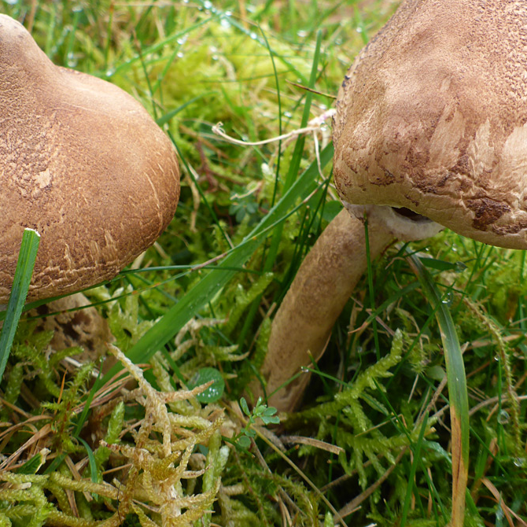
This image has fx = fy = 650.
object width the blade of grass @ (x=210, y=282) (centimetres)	0.3
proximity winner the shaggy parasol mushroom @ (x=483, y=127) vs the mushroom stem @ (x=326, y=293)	shaggy parasol mushroom
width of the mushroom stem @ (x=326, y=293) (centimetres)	1.1
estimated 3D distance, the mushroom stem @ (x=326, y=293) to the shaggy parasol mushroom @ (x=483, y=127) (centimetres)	4.9
